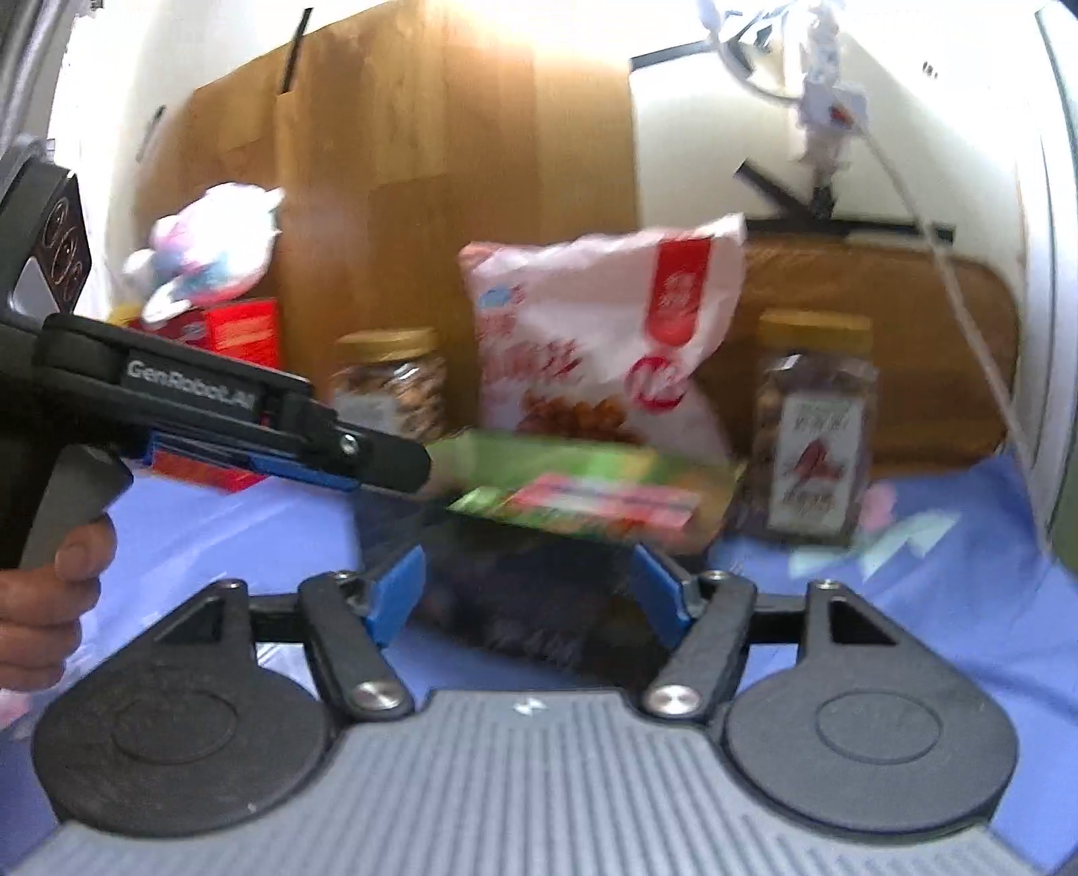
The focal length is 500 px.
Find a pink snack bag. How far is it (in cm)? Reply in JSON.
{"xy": [593, 333], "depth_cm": 37.1}
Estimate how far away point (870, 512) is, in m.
0.34
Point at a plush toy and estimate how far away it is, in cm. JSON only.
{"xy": [207, 253], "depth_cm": 40.7}
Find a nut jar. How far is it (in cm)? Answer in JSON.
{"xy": [391, 378], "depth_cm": 42.1}
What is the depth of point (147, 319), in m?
0.39
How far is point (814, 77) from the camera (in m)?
0.26
